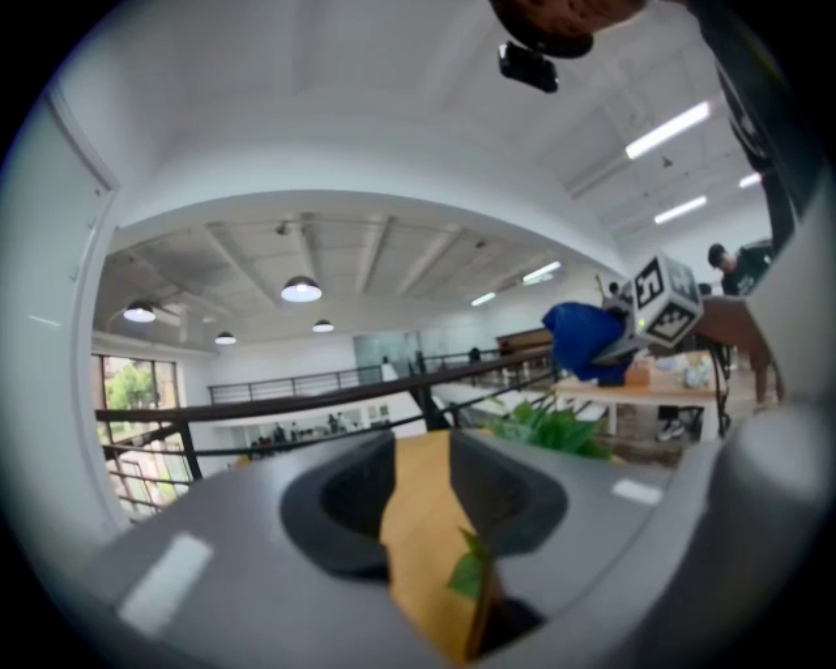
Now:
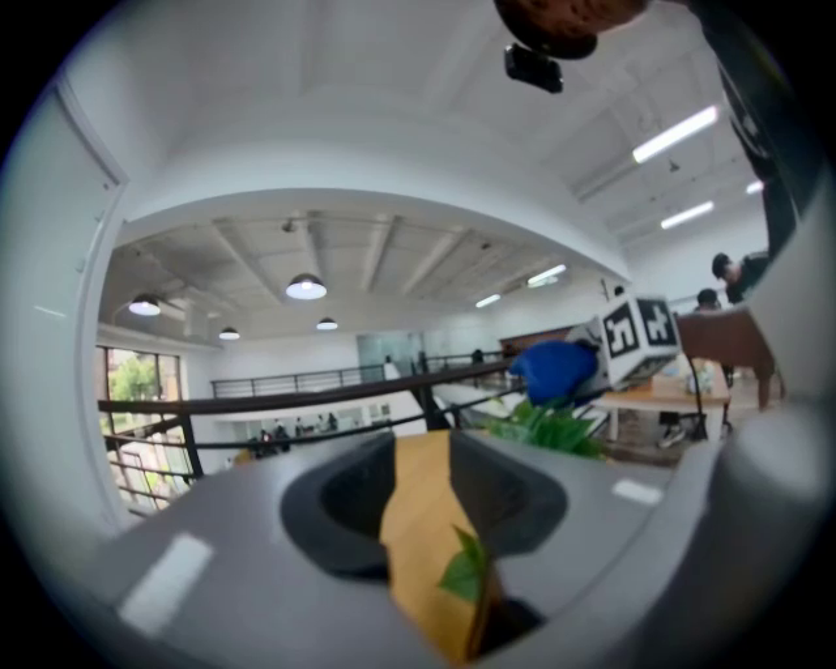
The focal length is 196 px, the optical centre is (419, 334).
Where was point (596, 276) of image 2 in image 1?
[591, 272]
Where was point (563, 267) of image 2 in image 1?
[558, 264]
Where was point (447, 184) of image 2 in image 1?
[441, 184]
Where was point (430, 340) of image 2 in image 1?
[427, 339]
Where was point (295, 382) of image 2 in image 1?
[293, 385]
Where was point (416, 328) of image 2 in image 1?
[412, 328]
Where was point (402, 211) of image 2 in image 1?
[397, 211]
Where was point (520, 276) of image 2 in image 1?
[515, 274]
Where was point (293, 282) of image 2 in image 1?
[288, 285]
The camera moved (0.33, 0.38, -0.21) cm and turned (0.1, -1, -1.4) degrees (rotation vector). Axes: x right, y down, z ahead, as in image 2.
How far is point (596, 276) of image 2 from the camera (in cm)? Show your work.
In image 1: (591, 272)
Lens distortion: too large to triangulate
Estimated depth ≈ 437.6 cm
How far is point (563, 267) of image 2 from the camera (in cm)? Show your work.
In image 1: (558, 264)
Lens distortion: too large to triangulate
Estimated depth ≈ 482.0 cm
